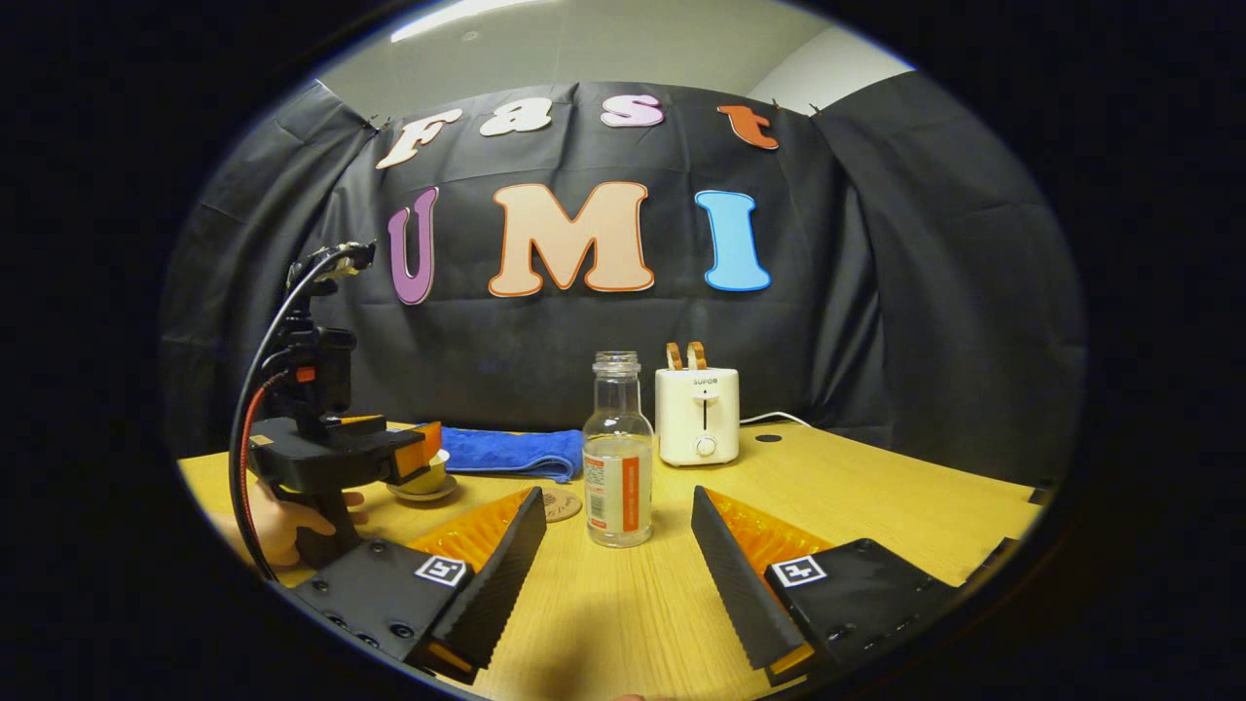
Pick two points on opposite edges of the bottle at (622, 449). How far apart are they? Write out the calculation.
True size ≈ 6.3 cm
Opposite edges: (583, 449), (653, 449)
Apparent size = 653 - 583 = 70 px
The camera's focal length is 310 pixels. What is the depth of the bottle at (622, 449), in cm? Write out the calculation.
Distance from the camera = focal length * true size / apparent size = 310 * 6.3 / 70 = 27.9 cm
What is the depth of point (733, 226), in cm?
70.6
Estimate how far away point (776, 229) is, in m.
0.705
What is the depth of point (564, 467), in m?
0.468
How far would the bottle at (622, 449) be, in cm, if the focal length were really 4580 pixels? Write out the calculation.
Distance from the camera = focal length * true size / apparent size = 4580 * 6.3 / 70 = 412.2 cm
